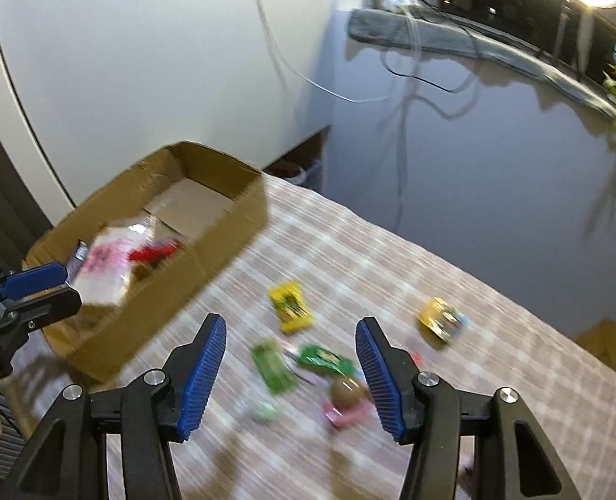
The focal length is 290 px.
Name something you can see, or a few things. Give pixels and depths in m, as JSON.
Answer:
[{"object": "checked tablecloth", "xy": [498, 327], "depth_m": 0.232}]

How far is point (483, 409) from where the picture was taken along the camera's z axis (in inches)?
2.52

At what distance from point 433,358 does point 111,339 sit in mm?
265

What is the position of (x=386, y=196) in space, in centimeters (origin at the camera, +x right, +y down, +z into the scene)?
(21.8, -14.7, 77.1)

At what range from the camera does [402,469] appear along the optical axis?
163mm

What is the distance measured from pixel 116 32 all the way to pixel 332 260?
0.376 m

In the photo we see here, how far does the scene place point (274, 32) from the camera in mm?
412

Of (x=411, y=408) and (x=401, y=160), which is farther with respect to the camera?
(x=401, y=160)

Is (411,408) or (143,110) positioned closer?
(411,408)

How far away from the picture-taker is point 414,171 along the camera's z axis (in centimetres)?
66.1

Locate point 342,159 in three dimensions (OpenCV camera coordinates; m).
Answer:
(0.099, -0.255, 0.791)

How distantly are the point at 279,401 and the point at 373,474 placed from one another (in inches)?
3.74

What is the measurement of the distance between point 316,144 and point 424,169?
308 mm

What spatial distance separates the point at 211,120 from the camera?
1.392ft

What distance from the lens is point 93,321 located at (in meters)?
0.213

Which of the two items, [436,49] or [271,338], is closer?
[271,338]

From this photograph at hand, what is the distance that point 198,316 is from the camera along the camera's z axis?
0.805 feet

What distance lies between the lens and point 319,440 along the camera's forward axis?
18.2 cm
